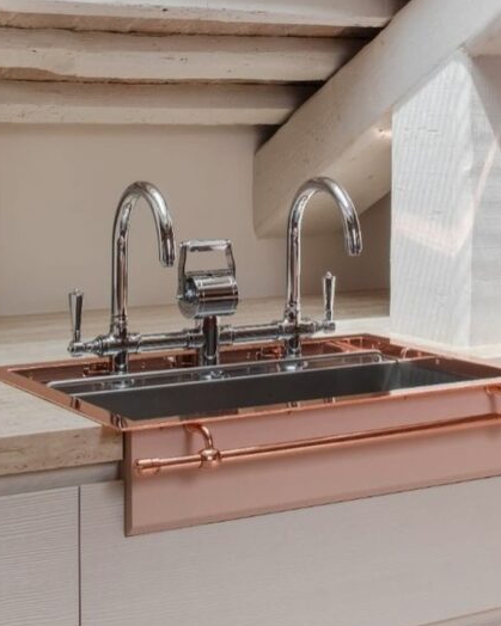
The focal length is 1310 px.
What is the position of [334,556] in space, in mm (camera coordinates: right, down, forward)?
(140, 407, 2190)

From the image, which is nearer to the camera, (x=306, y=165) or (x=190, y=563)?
(x=190, y=563)

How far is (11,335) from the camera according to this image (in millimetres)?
2877

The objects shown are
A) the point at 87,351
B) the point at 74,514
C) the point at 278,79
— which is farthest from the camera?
the point at 278,79

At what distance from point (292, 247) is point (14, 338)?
0.67m

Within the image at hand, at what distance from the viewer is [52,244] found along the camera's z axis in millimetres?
3208

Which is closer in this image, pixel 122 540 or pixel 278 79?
pixel 122 540

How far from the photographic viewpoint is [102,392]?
2.36m

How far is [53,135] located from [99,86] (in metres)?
0.22

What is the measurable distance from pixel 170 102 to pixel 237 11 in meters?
0.46

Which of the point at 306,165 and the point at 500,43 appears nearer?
the point at 500,43

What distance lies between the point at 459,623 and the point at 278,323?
68cm

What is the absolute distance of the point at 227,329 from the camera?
2.56 m

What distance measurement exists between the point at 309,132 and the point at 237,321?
507 millimetres

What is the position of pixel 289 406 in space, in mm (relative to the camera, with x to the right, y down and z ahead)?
(64, 153, 2133)

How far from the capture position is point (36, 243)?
3193mm

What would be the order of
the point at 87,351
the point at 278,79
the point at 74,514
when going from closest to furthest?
the point at 74,514 < the point at 87,351 < the point at 278,79

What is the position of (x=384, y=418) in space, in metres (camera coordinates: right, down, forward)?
(0.23, 0.18, 2.22)

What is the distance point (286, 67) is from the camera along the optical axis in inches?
118

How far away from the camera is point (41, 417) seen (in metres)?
2.02

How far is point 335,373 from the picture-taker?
2.59 meters

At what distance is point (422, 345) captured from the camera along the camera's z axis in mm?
2679

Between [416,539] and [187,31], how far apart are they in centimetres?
124
